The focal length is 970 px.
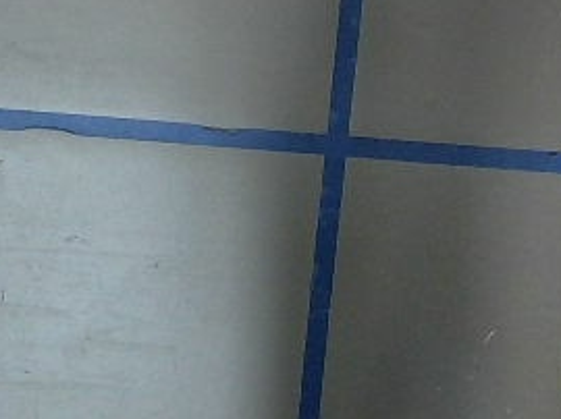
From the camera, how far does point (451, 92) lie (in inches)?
17.16

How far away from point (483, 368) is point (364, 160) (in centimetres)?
11.3

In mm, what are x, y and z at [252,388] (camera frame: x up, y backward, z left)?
(-84, -466, 14)

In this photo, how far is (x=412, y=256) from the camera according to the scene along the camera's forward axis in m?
0.453

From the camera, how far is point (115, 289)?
45.2 cm

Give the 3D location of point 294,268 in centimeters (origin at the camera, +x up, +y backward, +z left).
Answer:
(-2.7, -45.3, -0.6)

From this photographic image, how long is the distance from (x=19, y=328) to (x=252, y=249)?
11.5cm

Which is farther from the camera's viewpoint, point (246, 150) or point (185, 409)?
point (185, 409)

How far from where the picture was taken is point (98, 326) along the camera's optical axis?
0.456 metres

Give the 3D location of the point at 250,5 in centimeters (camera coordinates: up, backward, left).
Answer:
(9.0, -42.4, 1.3)

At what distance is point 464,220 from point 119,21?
0.590ft

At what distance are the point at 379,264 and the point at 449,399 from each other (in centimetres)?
7.3

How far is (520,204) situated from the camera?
44.9 cm

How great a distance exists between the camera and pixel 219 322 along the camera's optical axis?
0.457m

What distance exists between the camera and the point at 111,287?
0.451 metres

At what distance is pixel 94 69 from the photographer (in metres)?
0.428

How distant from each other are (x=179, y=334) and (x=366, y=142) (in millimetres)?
125

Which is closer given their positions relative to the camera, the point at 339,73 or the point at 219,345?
the point at 339,73

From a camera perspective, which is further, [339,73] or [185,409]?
[185,409]

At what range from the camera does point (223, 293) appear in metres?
0.454

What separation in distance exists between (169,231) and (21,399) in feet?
0.356
